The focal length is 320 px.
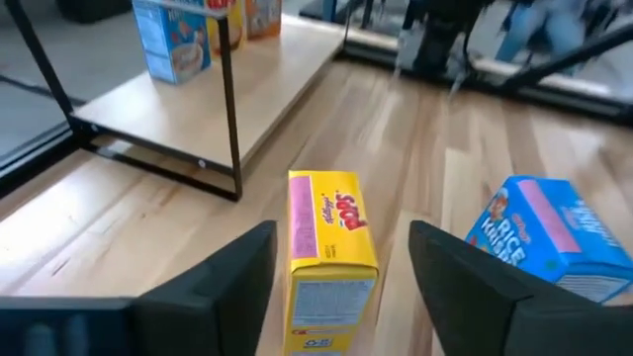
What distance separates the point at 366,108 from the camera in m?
0.494

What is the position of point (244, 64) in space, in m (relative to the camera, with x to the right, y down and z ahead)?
(-0.106, -0.167, 0.460)

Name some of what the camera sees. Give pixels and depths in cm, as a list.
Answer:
- shelf (198, 99): 38.0 cm

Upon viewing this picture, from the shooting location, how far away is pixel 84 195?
0.312m

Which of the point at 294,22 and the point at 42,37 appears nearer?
the point at 294,22

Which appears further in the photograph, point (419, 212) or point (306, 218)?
point (419, 212)

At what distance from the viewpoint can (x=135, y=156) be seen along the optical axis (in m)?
0.360

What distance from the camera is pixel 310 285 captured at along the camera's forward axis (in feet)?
0.485

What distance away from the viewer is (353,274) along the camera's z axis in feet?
0.477

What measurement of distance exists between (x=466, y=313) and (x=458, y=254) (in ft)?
0.045

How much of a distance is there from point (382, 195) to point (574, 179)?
0.272 meters

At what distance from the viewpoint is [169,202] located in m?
0.317

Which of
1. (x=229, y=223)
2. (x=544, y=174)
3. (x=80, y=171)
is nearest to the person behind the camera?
(x=229, y=223)

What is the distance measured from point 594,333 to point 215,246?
10.88 inches

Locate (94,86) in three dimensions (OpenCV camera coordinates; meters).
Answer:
(-1.442, -0.607, 2.039)

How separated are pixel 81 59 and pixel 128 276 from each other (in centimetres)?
274.0

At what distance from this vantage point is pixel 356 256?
147 mm

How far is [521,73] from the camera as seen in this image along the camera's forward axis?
543 mm
